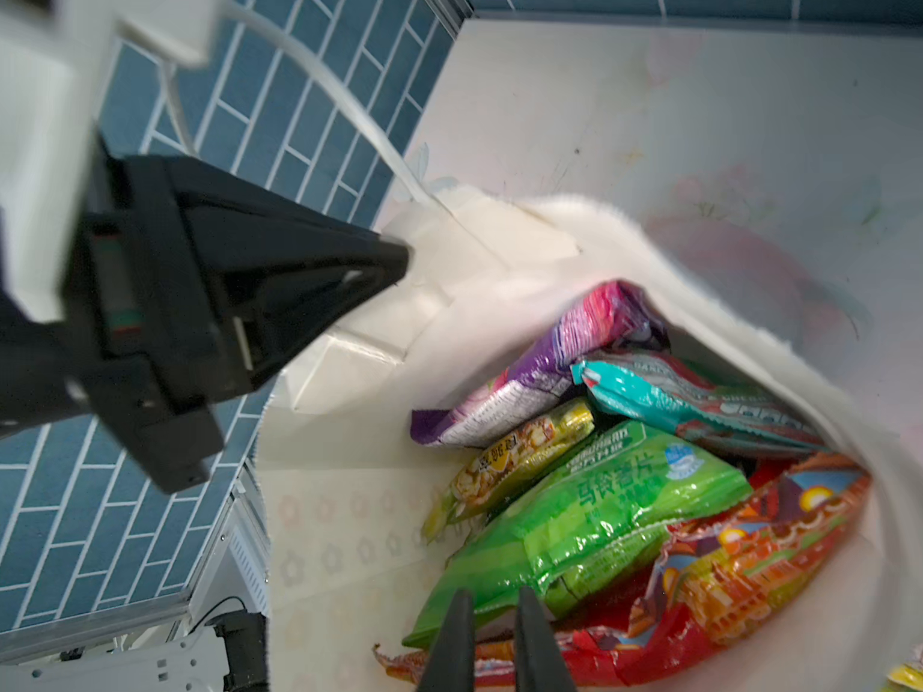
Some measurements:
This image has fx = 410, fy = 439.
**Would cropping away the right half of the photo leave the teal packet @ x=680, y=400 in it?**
No.

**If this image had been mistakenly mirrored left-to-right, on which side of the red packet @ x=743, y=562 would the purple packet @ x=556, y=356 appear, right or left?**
Right.

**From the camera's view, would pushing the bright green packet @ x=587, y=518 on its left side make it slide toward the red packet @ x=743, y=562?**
Yes.

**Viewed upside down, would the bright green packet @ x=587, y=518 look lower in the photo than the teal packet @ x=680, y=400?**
No.

